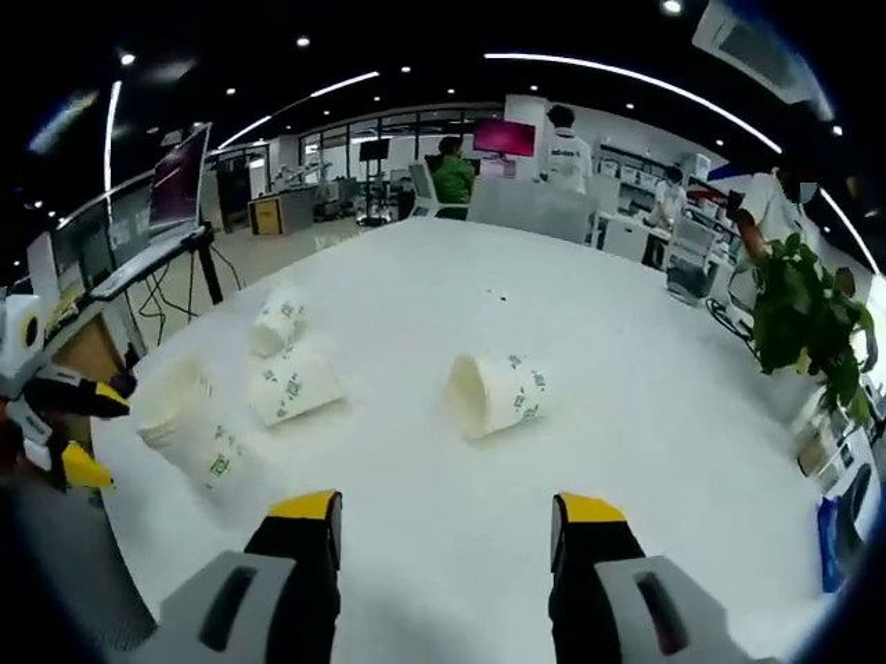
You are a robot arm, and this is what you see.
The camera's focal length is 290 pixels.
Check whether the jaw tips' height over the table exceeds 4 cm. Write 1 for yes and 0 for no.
1
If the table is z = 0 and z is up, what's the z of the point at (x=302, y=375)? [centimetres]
around 5.2 cm
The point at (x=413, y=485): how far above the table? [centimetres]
around 0.0 cm
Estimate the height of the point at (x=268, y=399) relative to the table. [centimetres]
around 4.1 cm
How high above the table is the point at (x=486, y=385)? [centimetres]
around 6.3 cm
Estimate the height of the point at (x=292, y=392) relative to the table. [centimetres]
around 4.2 cm
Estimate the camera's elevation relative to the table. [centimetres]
around 20.7 cm
